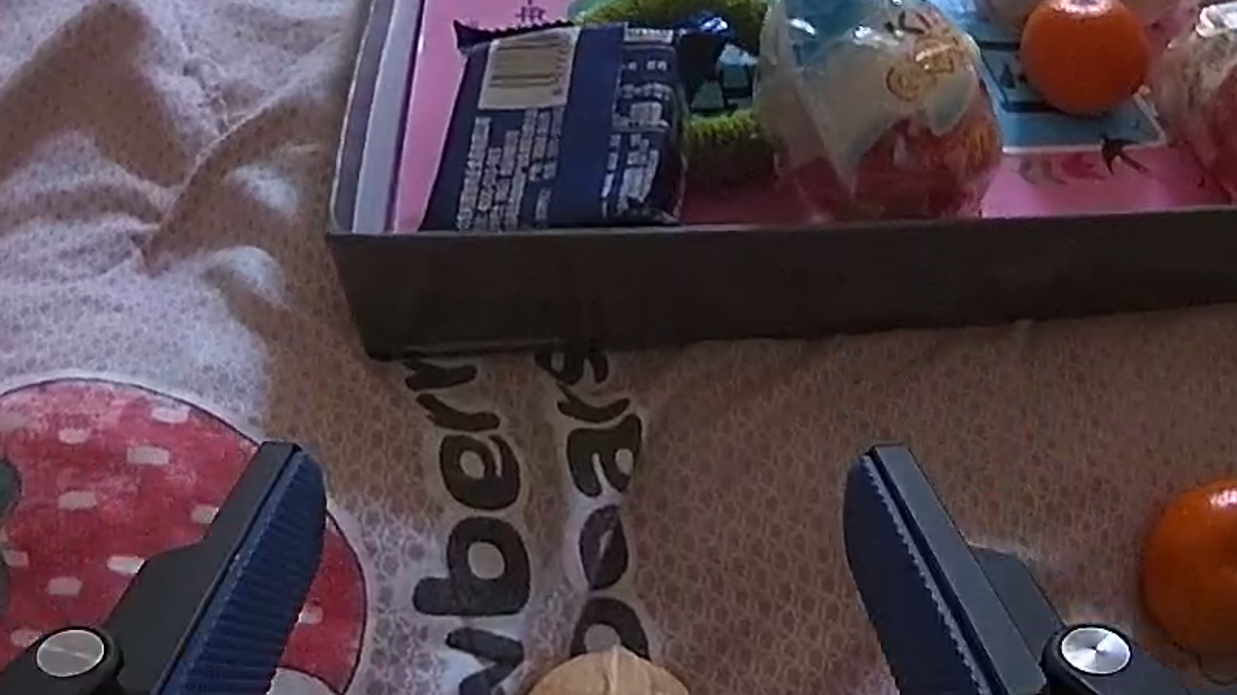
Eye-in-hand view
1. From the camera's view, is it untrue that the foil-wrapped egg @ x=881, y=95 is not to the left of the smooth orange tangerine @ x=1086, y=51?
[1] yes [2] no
[1]
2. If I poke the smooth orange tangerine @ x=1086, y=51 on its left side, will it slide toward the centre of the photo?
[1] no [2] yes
[1]
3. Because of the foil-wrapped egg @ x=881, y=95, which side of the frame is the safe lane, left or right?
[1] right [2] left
[2]
